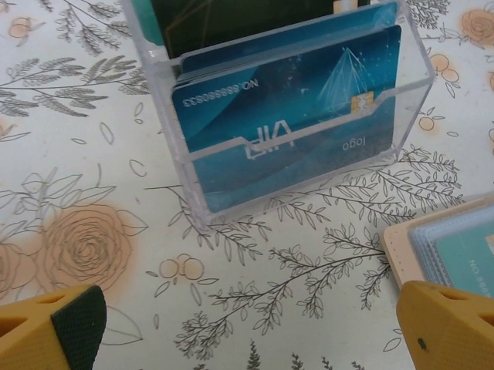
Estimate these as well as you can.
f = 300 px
- is the gripper's straight-ahead path more than 1.7 cm wide of the fern-print cloth seen at (287,288)? (yes/no)
= yes
- would sliding the gripper to the right take it further from the teal card seen at (465,252)? (yes/no)
= no
- Looking at the photo, should the gripper move up or down to increase its distance from the blue card seen at (259,102)?
= down
